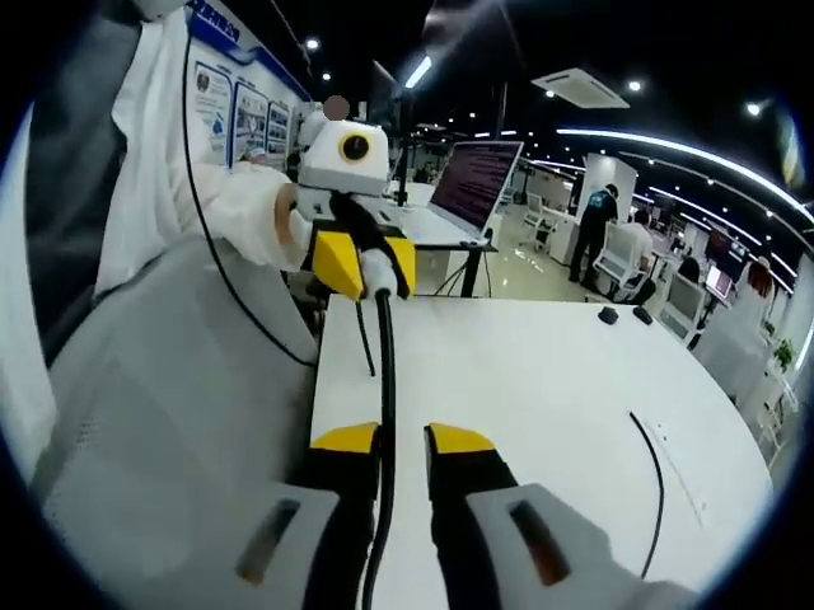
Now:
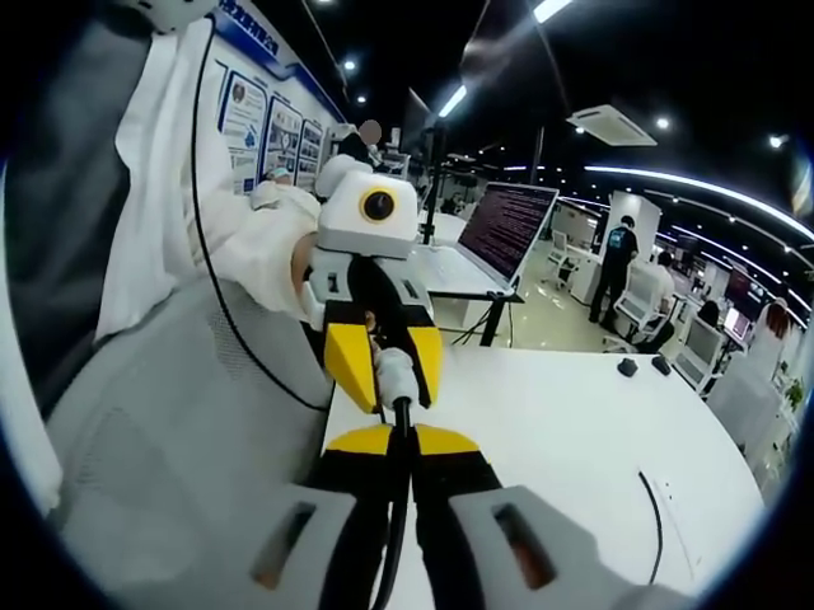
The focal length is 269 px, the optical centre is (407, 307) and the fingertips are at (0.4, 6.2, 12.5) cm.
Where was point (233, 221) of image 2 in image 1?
[216, 185]
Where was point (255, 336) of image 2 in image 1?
[242, 290]
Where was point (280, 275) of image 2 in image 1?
[264, 225]
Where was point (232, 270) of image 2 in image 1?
[218, 226]
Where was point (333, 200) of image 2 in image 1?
[315, 145]
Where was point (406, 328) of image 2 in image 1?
[383, 239]
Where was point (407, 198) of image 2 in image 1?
[380, 141]
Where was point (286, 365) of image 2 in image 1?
[274, 320]
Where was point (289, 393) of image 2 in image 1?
[279, 346]
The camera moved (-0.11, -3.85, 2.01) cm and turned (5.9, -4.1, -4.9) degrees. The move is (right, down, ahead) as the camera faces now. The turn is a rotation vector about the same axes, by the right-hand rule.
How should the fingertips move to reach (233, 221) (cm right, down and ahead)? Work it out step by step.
Match in image 1: (216, 185)
Lens distortion: too large to triangulate
Estimated depth ≈ 23.1 cm
Right of the camera ≈ -18.4 cm
Down from the camera ≈ -9.0 cm
Offset = (right, down, depth) - fingertips = (-18.4, -9.0, 23.1) - (0.4, 6.2, 12.5) = (-18.8, -15.2, 10.6) cm
Would closing now pinch that exact spot? no
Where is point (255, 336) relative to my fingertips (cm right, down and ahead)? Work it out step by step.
Match in image 1: (242, 290)
Lens distortion: too large to triangulate
Estimated depth ≈ 26.4 cm
Right of the camera ≈ -16.9 cm
Down from the camera ≈ 3.2 cm
Offset = (right, down, depth) - fingertips = (-16.9, 3.2, 26.4) - (0.4, 6.2, 12.5) = (-17.3, -3.0, 13.9) cm
Would closing now pinch that exact spot? no
